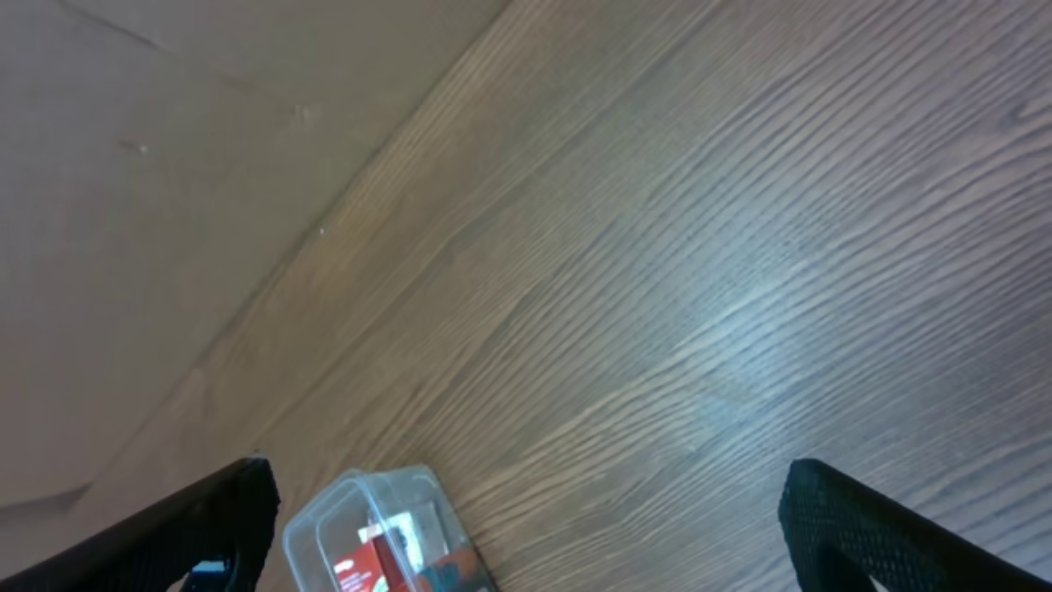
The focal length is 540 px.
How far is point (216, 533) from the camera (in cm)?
7.9
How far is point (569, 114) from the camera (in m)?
0.50
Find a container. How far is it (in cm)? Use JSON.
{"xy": [392, 512], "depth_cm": 46.2}
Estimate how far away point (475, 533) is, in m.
0.52
